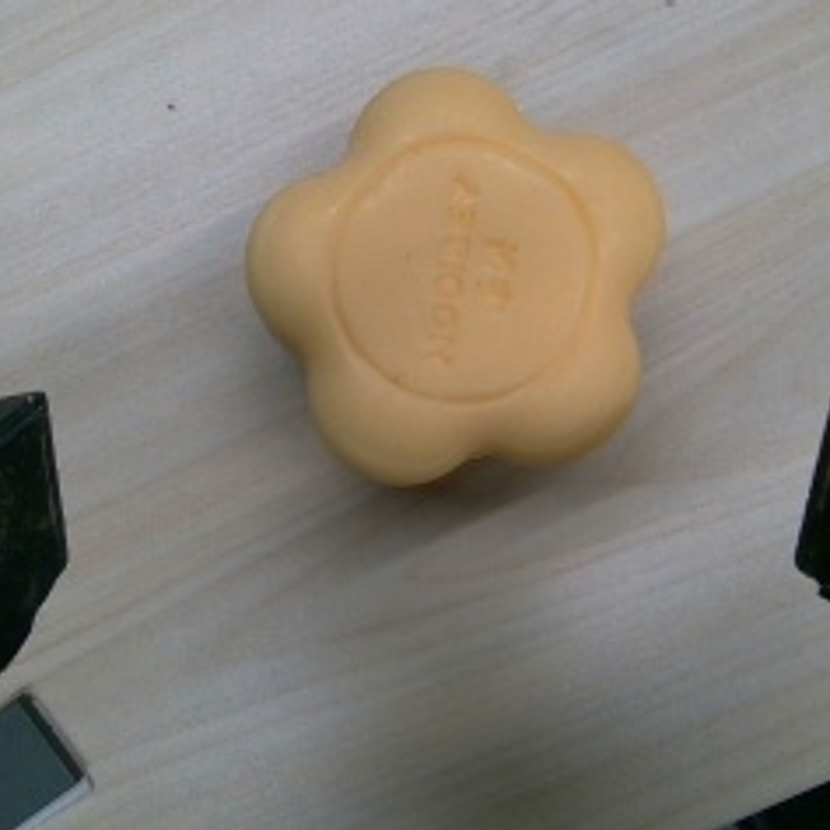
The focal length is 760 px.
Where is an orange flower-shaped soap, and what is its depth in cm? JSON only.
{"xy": [453, 257], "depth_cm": 11.1}
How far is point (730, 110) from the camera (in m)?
0.14
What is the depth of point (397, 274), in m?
0.11
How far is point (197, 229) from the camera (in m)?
0.15
